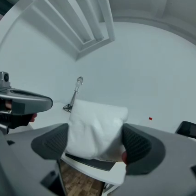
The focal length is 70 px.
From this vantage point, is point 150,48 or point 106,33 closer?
point 150,48

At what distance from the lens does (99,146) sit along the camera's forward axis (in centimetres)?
7.7

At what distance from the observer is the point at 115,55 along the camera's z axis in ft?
2.635

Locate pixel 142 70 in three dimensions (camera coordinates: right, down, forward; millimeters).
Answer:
(536, -310, 707)

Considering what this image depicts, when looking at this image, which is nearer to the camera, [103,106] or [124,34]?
[103,106]

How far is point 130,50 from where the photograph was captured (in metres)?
0.745

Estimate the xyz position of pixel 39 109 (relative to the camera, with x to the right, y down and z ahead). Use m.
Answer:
(-0.106, 0.024, 0.102)

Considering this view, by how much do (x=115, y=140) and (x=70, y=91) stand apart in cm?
100.3

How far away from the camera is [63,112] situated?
693 mm

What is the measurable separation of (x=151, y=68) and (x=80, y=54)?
1.038 m

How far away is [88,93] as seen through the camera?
89.4 centimetres

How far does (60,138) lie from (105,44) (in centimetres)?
115.4

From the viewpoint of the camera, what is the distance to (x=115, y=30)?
0.805 m

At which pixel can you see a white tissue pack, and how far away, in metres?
[95, 131], 0.085 metres

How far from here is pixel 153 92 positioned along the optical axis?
26.46 inches

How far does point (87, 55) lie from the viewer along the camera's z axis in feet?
3.027

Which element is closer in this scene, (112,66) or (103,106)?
(103,106)

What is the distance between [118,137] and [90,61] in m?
1.017
